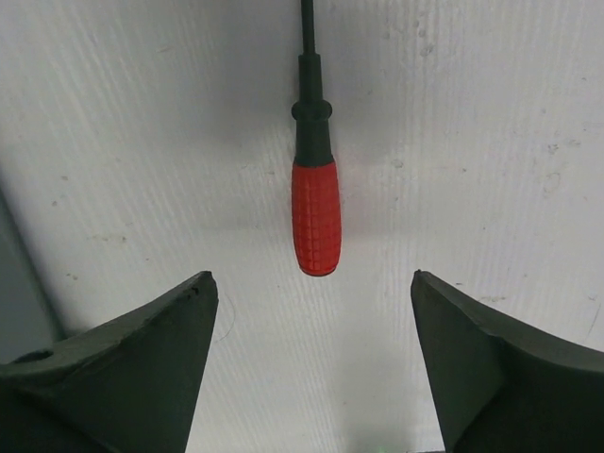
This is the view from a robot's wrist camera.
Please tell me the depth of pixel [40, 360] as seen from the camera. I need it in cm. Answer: 7.7 cm
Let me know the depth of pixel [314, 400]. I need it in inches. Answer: 11.4 in
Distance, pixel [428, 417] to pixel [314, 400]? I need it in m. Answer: 0.089 m
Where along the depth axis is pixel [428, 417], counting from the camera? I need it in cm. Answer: 30.0 cm
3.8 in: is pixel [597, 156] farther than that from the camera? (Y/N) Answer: Y
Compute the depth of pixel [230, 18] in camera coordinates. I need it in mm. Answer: 156 mm
